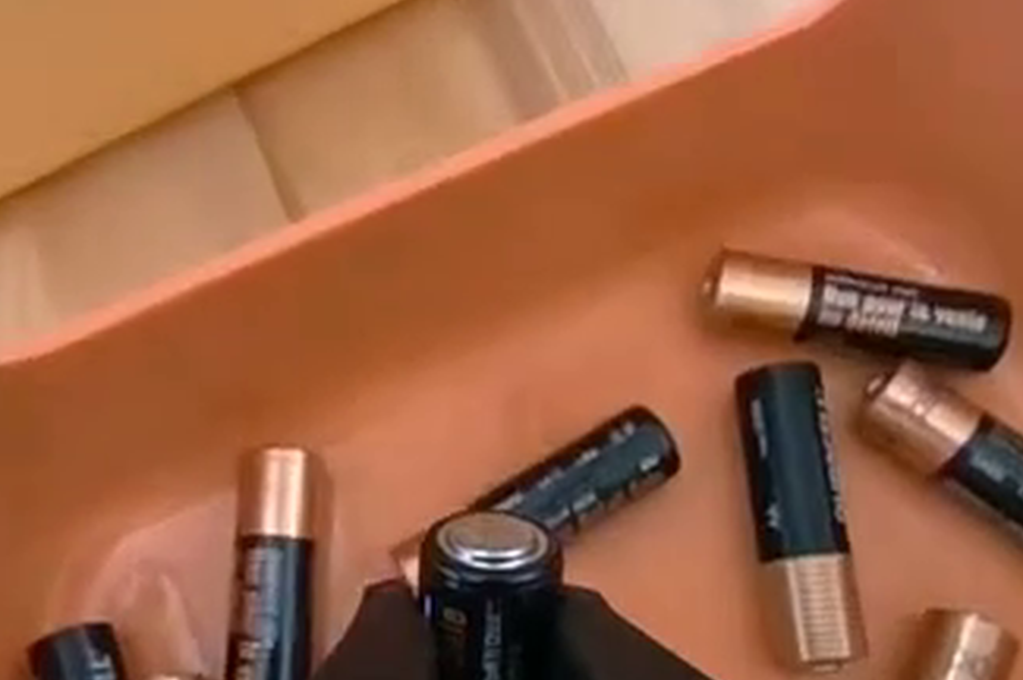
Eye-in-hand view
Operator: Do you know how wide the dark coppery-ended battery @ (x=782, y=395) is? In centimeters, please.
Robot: 1.3 cm
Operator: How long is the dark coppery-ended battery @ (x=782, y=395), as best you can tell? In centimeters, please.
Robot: 4.8 cm
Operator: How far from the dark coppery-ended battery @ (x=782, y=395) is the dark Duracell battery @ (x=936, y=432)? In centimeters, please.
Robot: 2.5 cm
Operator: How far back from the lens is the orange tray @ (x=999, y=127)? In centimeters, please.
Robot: 15.3 cm
